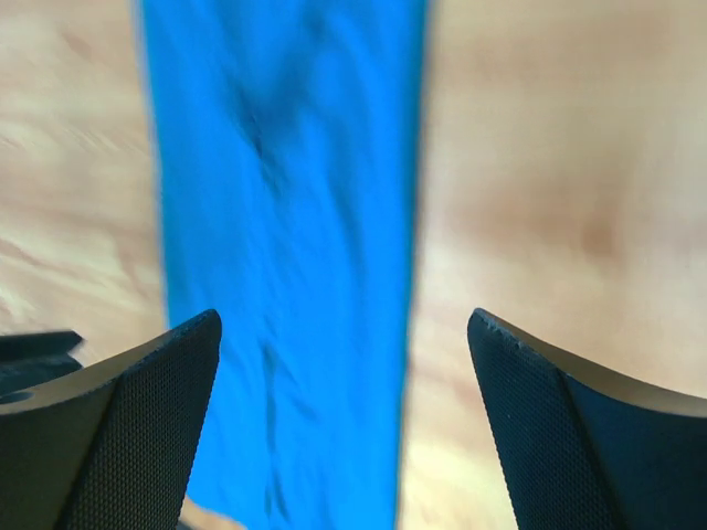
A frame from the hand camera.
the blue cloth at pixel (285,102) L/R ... left
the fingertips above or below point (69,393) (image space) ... above
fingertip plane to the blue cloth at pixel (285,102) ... 15.3 cm
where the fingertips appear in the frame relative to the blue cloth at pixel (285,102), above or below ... below
